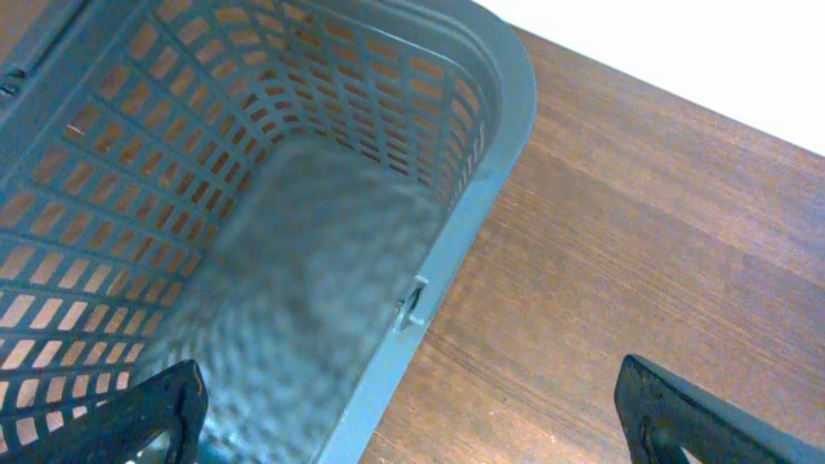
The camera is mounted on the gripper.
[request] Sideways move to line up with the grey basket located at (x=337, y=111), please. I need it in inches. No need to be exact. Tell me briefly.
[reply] 3 inches to the left.
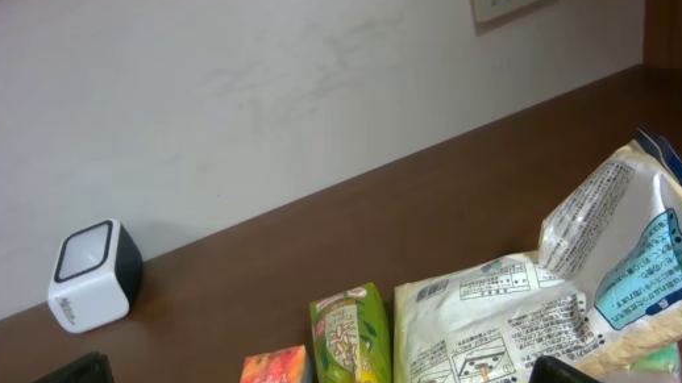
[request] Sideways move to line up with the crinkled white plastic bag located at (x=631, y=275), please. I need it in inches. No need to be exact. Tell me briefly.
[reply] 6 inches to the right.
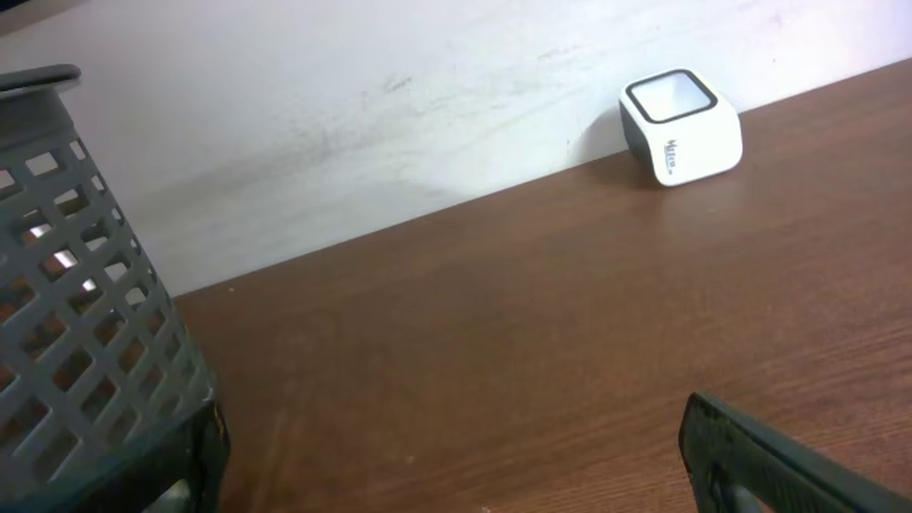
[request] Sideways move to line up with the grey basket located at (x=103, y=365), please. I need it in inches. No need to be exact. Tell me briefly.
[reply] 8 inches to the left.
